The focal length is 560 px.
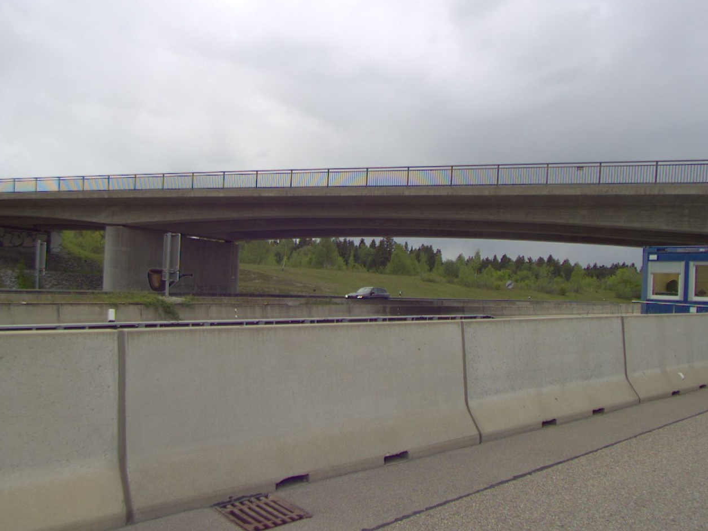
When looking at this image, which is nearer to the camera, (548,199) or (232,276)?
(548,199)

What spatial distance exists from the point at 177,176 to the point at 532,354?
35457 mm

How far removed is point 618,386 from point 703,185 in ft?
84.5

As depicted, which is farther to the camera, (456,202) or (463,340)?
(456,202)

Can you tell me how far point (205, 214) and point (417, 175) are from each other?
52.2 ft

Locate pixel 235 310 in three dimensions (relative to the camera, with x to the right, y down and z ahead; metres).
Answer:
(-5.86, 2.09, 26.80)

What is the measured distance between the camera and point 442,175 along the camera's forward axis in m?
32.9

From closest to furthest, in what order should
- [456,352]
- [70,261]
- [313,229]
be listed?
1. [456,352]
2. [313,229]
3. [70,261]

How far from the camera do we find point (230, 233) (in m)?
50.3

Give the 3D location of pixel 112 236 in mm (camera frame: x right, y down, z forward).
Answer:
(-18733, -2191, 41504)

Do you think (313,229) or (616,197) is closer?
(616,197)

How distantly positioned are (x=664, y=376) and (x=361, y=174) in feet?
86.9

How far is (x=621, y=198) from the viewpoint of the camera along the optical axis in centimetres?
3109

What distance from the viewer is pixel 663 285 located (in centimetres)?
2166

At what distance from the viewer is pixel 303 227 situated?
43382mm

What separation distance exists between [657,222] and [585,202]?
11.9 ft

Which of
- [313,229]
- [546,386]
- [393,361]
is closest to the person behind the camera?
[393,361]

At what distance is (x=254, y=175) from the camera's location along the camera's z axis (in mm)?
36361

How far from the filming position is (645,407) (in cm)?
753

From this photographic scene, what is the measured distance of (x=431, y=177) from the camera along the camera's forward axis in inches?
1299

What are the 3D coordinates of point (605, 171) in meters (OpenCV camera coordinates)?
(12.88, -4.64, 30.51)

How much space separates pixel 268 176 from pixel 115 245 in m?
14.5

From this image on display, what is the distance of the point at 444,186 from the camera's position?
35.4 meters
